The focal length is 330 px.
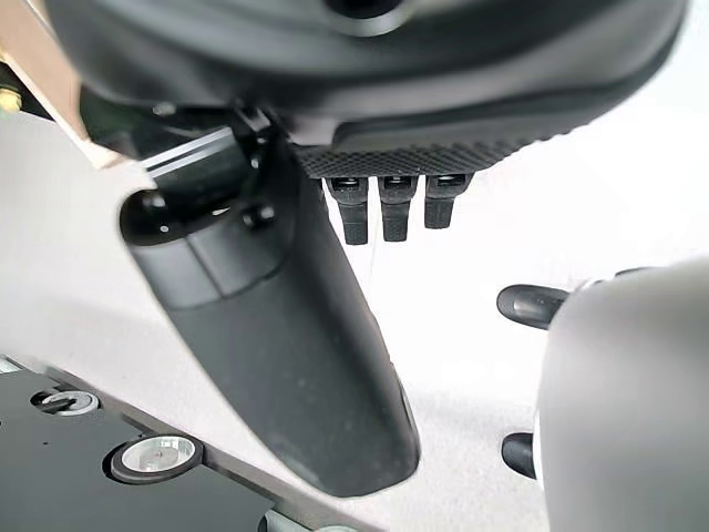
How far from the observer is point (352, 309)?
79mm

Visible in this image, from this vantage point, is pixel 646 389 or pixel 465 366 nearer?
pixel 646 389

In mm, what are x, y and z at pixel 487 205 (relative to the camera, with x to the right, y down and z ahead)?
(230, -119, 563)

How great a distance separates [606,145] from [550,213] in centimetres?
12.4

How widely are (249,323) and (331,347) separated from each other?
0.064 ft

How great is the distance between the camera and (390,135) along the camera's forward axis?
0.202 feet

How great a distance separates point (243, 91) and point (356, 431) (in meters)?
0.078

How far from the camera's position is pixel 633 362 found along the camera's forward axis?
0.350 ft

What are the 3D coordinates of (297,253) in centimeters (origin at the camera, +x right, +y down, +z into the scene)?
(-1.1, -0.5, 6.6)

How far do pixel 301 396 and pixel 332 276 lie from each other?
0.028 meters

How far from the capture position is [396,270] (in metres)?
0.625

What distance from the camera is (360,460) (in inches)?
3.51

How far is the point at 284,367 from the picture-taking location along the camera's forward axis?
2.83 inches

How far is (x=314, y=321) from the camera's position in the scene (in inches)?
2.79

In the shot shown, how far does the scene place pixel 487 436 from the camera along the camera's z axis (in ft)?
1.771

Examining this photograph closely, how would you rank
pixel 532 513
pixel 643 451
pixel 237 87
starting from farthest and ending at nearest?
pixel 532 513 > pixel 643 451 > pixel 237 87

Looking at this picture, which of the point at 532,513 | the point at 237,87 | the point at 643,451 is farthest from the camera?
the point at 532,513

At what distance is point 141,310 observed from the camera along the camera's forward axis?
1.005 metres

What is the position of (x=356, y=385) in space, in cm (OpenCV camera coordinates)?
(0.1, 2.7, 8.2)

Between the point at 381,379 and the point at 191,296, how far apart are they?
5.1 cm

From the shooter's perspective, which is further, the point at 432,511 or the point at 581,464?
the point at 432,511

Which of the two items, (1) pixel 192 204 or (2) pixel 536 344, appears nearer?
(1) pixel 192 204

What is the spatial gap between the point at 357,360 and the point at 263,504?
73.2 centimetres
